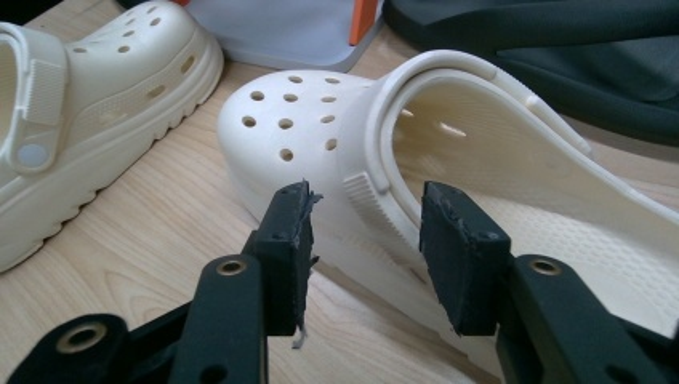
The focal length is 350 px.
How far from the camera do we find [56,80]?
0.216m

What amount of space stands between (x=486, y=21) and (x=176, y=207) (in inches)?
9.69

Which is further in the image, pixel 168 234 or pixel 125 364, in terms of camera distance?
pixel 168 234

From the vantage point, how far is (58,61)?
0.217 m

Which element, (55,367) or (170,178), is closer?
(55,367)

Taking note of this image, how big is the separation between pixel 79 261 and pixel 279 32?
0.249 m

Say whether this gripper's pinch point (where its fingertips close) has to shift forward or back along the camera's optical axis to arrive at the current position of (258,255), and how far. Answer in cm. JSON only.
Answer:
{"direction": "back", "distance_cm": 3.9}

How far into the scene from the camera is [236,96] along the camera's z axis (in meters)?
0.185

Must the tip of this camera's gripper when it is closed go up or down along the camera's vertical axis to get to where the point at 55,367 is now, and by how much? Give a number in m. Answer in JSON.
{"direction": "down", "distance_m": 0.019}

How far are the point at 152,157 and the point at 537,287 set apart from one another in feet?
0.945

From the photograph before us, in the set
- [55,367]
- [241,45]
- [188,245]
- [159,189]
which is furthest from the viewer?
[241,45]

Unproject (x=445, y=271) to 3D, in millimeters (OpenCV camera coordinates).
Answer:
(26, 19, 83)

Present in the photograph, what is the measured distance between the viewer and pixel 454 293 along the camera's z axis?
0.079 meters

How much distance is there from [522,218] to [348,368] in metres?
0.115

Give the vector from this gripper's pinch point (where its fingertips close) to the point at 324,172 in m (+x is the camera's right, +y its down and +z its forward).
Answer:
(-0.015, -0.015, 0.041)

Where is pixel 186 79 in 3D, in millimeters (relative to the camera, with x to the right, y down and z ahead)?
(-126, -93, 287)

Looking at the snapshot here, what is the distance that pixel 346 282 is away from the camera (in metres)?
0.192

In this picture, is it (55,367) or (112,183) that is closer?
(55,367)

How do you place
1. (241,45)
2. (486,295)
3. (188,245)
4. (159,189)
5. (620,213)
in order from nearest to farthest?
(486,295) < (620,213) < (188,245) < (159,189) < (241,45)

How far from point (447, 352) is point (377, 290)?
0.043 metres

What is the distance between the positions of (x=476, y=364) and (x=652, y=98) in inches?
7.34

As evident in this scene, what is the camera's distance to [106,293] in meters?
0.216

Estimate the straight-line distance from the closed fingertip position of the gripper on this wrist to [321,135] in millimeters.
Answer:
65

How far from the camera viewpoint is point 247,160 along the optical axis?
0.558ft

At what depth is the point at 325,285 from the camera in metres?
0.193

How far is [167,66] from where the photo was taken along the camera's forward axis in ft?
0.885

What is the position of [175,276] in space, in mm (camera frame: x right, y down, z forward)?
(-101, 52, 214)
